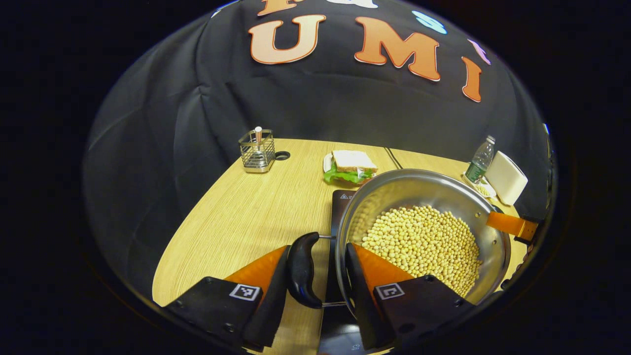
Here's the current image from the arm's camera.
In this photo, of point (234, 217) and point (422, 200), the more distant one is point (234, 217).
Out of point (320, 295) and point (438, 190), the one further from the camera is point (438, 190).
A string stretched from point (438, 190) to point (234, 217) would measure 37.7 centimeters.
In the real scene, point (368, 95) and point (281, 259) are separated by 60.9 centimeters, point to point.
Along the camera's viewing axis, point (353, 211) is 14.8 centimeters out.
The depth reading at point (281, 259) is 10.6 centimeters.
